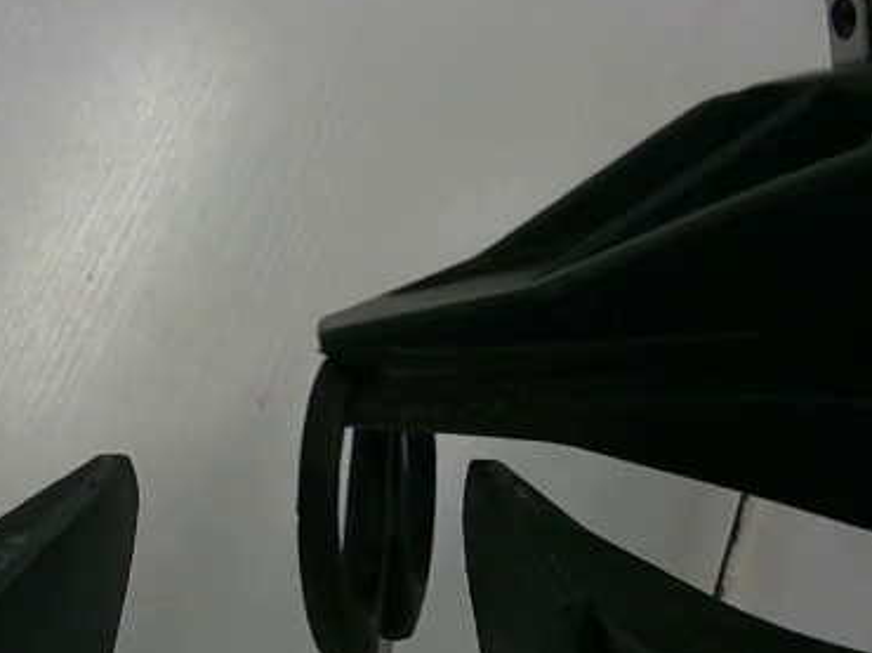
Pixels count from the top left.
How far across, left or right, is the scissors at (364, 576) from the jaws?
right by 1.1 centimeters

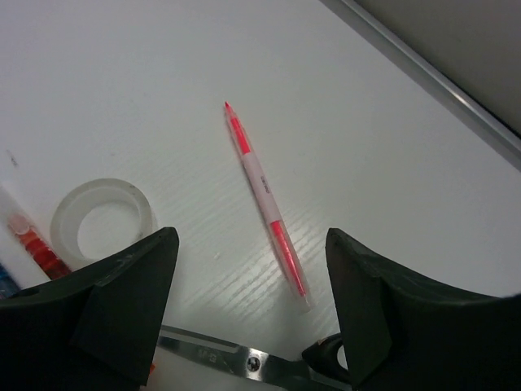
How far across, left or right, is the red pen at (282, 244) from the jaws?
right by 1.8 centimeters

